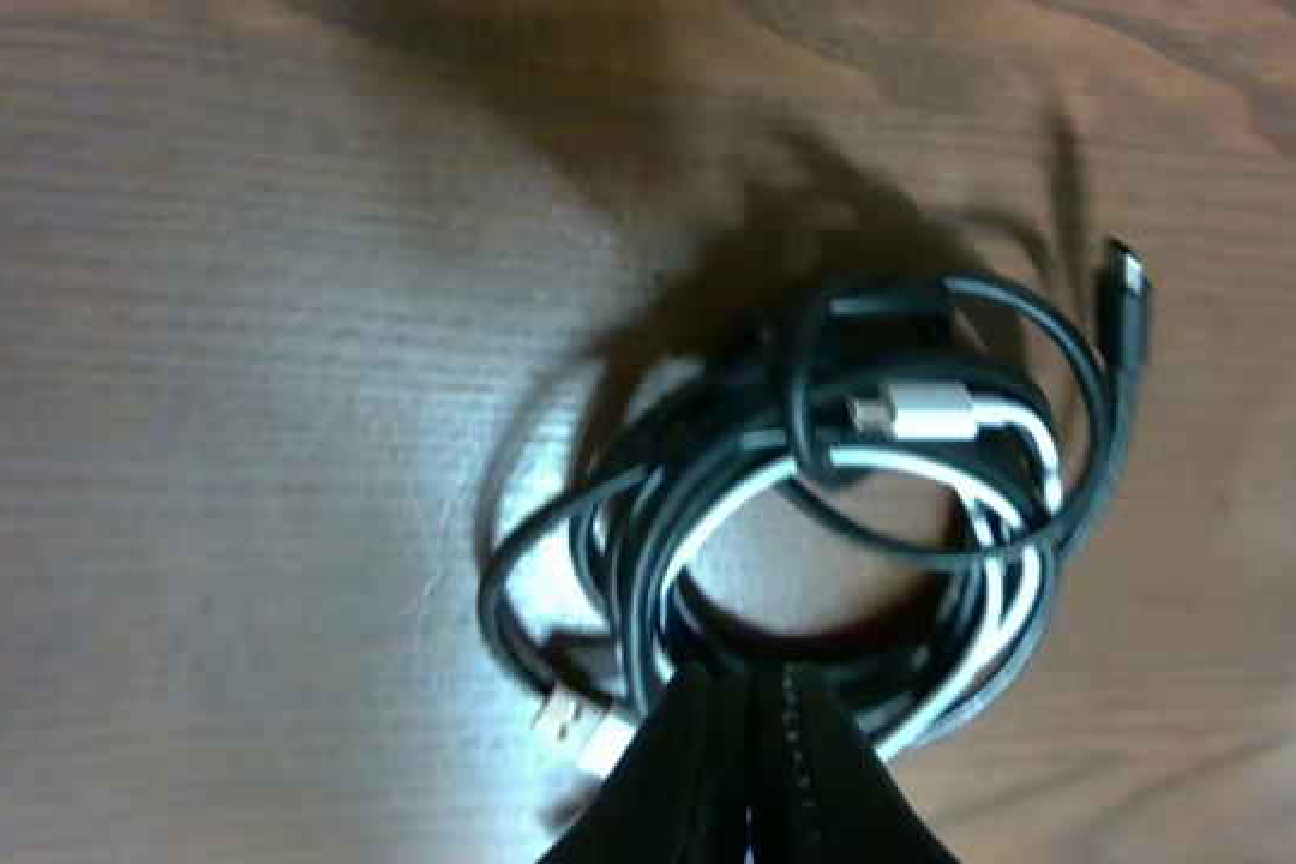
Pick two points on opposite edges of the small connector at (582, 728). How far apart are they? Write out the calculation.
Real size ≈ 1.3 cm
Edge pixels: (567, 754), (598, 703)
Size in the image = sqrt((598 - 567)^2 + (754 - 703)^2) = 60 px
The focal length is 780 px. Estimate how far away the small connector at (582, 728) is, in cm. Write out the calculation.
Distance from the camera = focal length * real size / size in the image = 780 * 1.3 / 60 = 16.9 cm
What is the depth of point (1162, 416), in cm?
18.6
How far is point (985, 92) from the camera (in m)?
0.140
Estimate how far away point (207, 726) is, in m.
0.158
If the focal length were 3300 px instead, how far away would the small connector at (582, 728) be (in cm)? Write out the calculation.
Distance from the camera = focal length * real size / size in the image = 3300 * 1.3 / 60 = 71.5 cm
